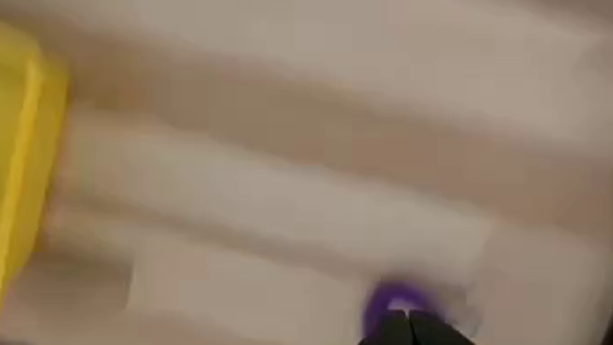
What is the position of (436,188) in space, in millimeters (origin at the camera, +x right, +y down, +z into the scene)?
(59, 7, 260)

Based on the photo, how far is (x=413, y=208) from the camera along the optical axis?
0.863 ft

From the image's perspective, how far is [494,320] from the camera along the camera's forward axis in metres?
0.272

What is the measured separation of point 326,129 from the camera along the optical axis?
25.8cm

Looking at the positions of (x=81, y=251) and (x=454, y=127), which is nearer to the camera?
(x=454, y=127)

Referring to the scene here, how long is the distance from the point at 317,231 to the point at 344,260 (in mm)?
19

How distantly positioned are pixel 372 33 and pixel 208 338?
0.535 feet

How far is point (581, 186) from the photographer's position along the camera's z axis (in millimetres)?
255

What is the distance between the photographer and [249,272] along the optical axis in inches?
10.83

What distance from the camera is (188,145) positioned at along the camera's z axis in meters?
0.264

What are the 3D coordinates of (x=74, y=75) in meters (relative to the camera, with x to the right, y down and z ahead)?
(-0.098, -0.040, 0.261)

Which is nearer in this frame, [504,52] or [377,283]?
[504,52]

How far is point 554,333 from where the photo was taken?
10.68 inches

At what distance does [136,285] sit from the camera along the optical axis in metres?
0.280

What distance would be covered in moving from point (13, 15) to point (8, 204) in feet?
0.291

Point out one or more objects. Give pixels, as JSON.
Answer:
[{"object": "purple band", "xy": [403, 302]}]

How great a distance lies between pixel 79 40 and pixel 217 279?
0.392 feet
